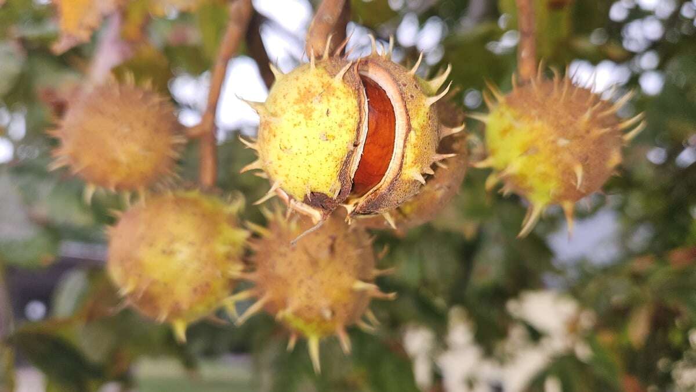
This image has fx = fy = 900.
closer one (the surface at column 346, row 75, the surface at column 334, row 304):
The surface at column 346, row 75.
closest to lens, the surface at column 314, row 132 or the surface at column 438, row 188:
The surface at column 314, row 132.
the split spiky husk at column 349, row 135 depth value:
0.25 metres.
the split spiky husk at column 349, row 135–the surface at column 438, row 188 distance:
0.05 metres.
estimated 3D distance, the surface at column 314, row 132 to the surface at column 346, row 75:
0.02 metres.
